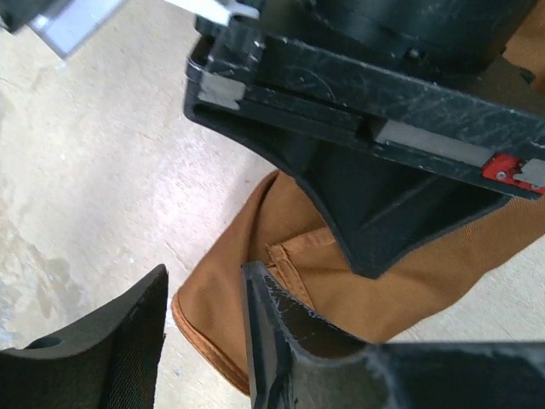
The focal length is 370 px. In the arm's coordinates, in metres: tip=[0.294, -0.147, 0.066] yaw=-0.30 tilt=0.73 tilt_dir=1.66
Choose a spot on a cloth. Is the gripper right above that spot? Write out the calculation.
Cloth: at (278, 233)
Where the gripper would land: (235, 248)
Error right in the picture ≈ 0.019 m
Error up in the picture ≈ 0.008 m
Picture right, in the arm's axes = (cos(yaw), sin(yaw)) = (cos(-0.30), sin(-0.30)) = (0.955, -0.296)
Picture up, in the arm's axes = (-sin(yaw), cos(yaw)) = (0.296, 0.955)
Move = error right × picture right + error up × picture up = 0.019 × (0.955, -0.296) + 0.008 × (0.296, 0.955) = (0.021, 0.002) m
Target = tip + move = (0.294, -0.147) + (0.021, 0.002) = (0.315, -0.145) m
Length of the move = √(0.021² + 0.002²) = 0.021 m
Lined up (within 0.02 m)? 0.021 ≥ 0.02, so no
